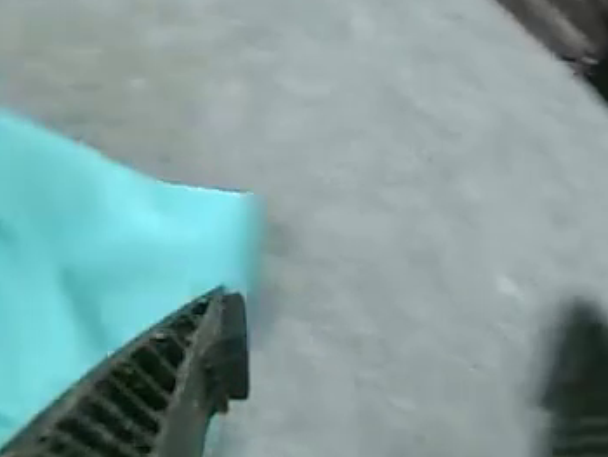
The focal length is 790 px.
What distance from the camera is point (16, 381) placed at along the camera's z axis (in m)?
0.272

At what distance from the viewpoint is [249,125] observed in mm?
325

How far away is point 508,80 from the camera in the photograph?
372 mm

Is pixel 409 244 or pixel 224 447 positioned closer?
pixel 224 447

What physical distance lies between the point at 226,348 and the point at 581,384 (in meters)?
0.054

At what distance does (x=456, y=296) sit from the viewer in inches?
13.27

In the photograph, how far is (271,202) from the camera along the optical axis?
32.0cm

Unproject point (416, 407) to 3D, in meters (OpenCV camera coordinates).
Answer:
(0.045, 0.072, 0.319)

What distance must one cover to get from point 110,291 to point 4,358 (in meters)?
0.043

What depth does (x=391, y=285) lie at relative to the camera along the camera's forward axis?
0.329 meters

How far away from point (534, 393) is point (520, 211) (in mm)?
80

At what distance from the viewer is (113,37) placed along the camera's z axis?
1.032 ft

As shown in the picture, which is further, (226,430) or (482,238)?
(482,238)

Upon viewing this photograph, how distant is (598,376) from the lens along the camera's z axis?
0.108 m

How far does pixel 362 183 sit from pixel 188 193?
7.6 centimetres

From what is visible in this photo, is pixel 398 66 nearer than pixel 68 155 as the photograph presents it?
No

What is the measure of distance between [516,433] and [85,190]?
0.200 metres

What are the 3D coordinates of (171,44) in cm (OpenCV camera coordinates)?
(-5.5, -7.6, 32.2)

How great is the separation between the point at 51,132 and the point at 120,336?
0.082m

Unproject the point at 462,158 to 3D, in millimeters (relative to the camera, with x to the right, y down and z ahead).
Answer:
(70, -31, 354)

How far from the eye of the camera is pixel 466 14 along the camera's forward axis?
373 millimetres
